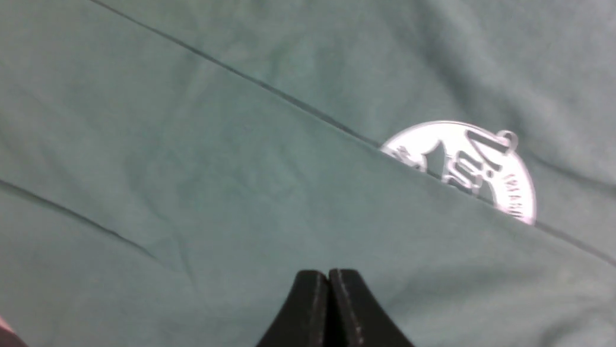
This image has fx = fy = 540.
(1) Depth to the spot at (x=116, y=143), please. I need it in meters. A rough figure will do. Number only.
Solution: 0.27
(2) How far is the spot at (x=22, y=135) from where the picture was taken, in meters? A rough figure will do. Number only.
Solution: 0.28
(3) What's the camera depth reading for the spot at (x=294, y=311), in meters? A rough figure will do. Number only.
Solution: 0.09
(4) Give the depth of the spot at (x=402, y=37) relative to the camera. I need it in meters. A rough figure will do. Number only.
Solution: 0.27
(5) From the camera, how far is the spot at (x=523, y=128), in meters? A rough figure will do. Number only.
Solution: 0.26
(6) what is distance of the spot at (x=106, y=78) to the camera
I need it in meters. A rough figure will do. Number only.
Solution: 0.27
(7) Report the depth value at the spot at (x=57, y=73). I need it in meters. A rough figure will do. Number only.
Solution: 0.28
